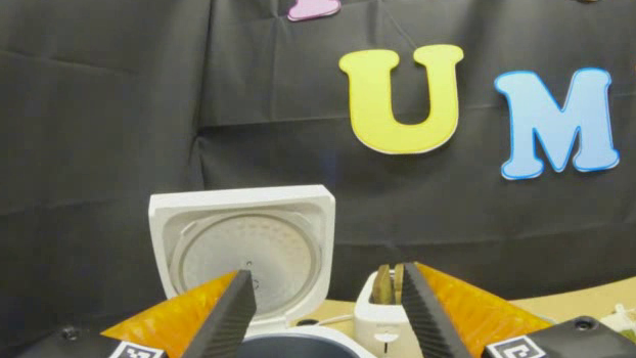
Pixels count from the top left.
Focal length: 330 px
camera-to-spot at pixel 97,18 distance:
68.1 cm
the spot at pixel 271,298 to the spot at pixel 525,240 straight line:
66.6 cm
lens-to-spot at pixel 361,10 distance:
87.8 cm
